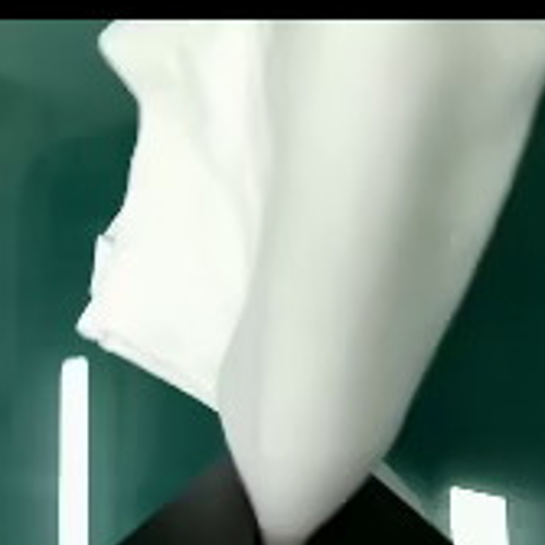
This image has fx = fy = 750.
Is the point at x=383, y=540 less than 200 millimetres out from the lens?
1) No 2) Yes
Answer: 2
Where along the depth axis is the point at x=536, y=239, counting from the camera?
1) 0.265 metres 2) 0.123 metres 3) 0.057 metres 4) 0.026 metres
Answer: 1
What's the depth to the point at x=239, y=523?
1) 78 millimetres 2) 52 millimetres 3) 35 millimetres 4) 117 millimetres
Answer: 4
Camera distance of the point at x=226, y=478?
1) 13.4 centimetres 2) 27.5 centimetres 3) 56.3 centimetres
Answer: 1
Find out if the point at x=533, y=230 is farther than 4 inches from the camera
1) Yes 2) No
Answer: 1
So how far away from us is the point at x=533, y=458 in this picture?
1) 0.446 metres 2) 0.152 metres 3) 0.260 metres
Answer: 3
